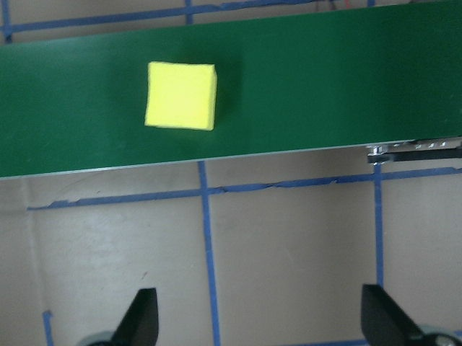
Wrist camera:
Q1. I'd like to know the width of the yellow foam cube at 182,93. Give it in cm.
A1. The estimated width of the yellow foam cube at 182,93 is 7.3 centimetres.

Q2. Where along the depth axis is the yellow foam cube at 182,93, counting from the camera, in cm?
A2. The estimated depth of the yellow foam cube at 182,93 from the camera is 36.4 centimetres.

